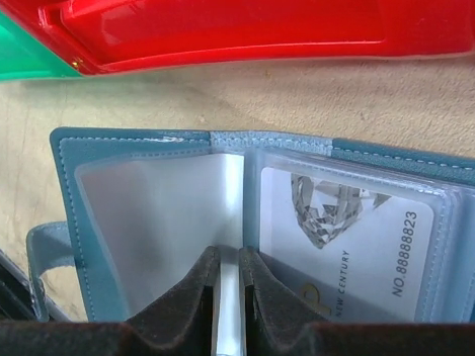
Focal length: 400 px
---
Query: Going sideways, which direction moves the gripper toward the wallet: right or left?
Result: Left
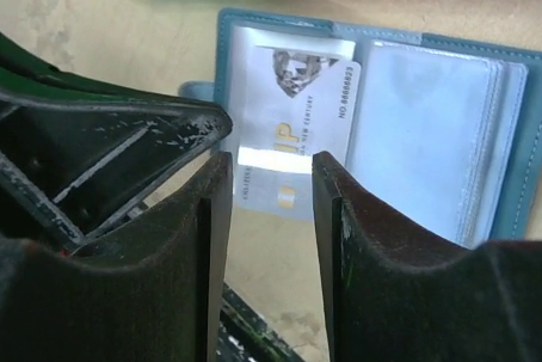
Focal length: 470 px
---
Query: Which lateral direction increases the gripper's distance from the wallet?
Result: Left
